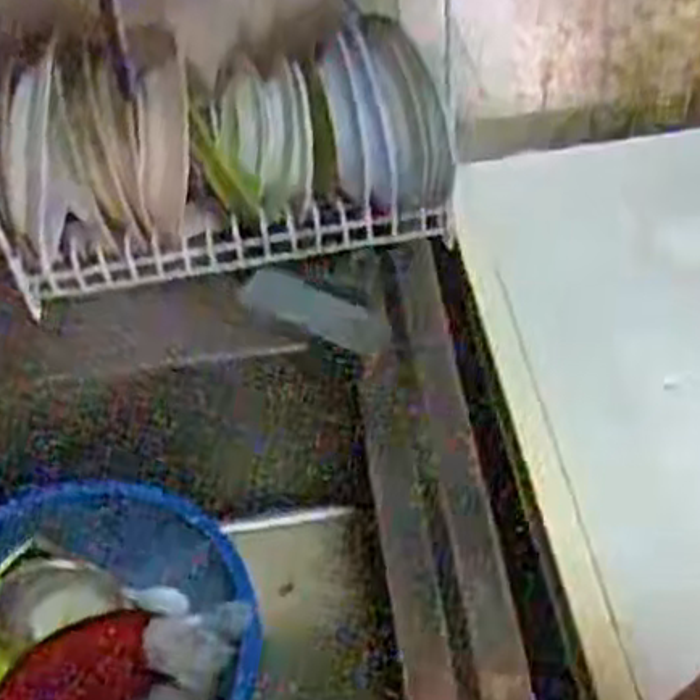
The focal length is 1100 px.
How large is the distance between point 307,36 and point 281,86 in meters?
0.07

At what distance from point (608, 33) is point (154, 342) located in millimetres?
654

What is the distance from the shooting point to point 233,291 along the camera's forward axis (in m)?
1.17

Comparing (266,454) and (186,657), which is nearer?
(186,657)

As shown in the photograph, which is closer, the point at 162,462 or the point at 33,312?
the point at 33,312

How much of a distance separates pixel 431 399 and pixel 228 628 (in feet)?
1.08

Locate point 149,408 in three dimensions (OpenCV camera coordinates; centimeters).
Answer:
(-22.2, 6.5, 122.4)

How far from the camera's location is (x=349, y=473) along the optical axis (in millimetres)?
1295

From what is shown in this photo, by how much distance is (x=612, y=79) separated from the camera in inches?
54.38

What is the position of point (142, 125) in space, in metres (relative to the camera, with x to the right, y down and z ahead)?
(-0.196, -0.213, 1.042)

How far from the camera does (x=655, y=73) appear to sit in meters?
1.38

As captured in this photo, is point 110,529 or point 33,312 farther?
point 110,529

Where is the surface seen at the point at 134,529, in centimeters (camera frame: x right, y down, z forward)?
(-24.8, 20.7, 127.5)

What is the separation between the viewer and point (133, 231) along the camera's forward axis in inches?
43.40

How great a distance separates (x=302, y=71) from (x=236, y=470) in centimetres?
45.4

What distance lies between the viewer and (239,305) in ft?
3.87

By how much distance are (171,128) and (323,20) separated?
234mm

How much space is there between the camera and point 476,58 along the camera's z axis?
1.29 meters

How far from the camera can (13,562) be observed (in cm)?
116.9

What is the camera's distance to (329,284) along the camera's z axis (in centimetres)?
117.7
